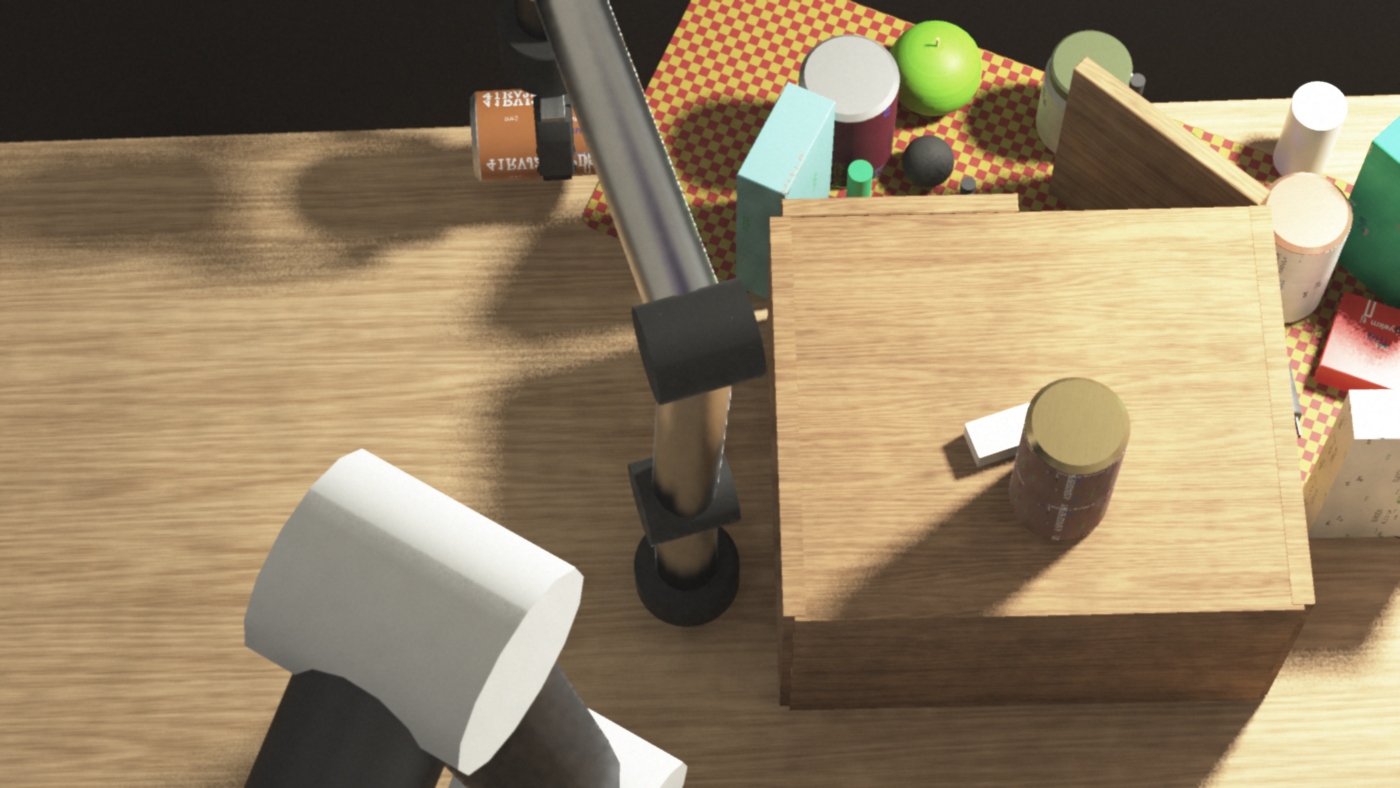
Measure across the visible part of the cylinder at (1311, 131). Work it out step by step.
Actual size ≈ 4.0 cm
Edge pixels: (1284, 122), (1335, 140)
Apparent size = √((1335 - 1284)² + (140 - 122)²) = 54 px
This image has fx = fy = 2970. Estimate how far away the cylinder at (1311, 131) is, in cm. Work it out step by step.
Distance from the camera = focal length · actual size / apparent size = 2970 · 4.0 / 54 = 220.0 cm
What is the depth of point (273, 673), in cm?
211.3
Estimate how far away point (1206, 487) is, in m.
1.96
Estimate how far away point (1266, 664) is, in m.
2.02
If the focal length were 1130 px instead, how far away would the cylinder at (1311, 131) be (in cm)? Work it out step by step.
Distance from the camera = focal length · actual size / apparent size = 1130 · 4.0 / 54 = 83.7 cm
